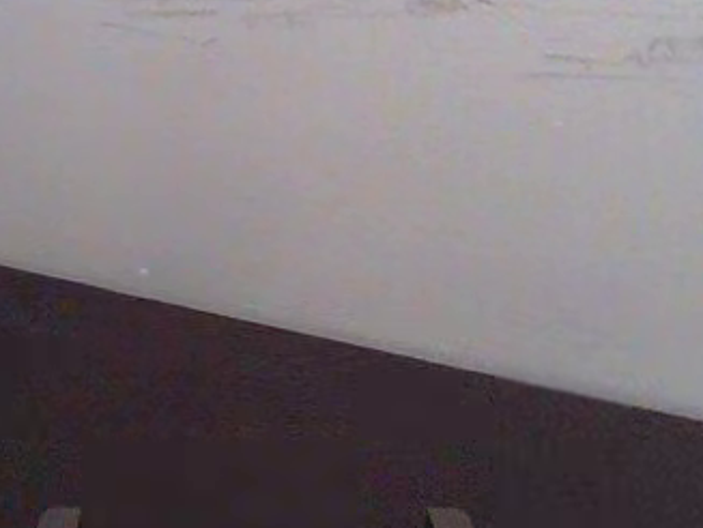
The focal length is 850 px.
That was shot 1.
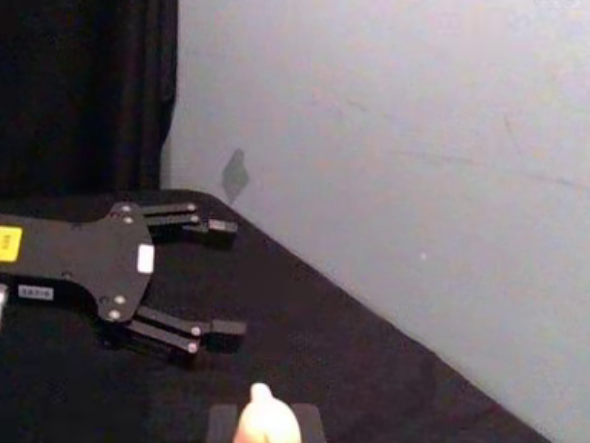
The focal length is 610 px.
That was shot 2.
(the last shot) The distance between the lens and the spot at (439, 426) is 43.6cm.
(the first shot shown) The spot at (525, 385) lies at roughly 39.1cm from the camera.
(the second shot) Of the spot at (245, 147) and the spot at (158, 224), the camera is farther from the spot at (245, 147).
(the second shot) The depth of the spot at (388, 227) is 57.5cm.
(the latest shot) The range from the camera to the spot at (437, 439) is 42.3cm.
